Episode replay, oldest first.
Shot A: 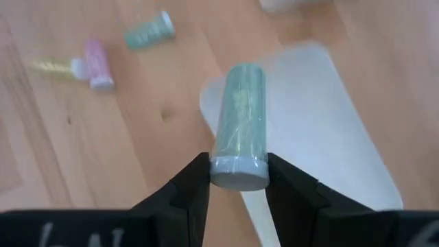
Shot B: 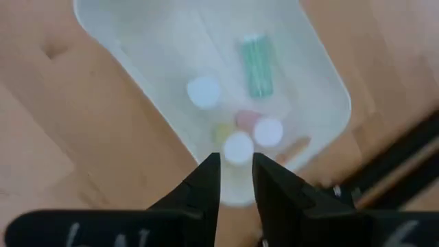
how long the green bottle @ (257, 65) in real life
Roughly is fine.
Looks like 7 cm.
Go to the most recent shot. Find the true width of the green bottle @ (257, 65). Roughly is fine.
Approximately 3 cm.
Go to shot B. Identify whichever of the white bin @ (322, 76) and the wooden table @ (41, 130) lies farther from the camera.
The white bin is the more distant one.
